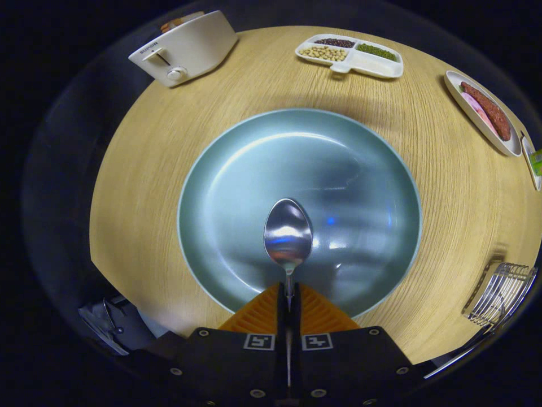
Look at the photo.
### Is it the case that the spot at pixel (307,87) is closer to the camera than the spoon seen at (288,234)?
No.

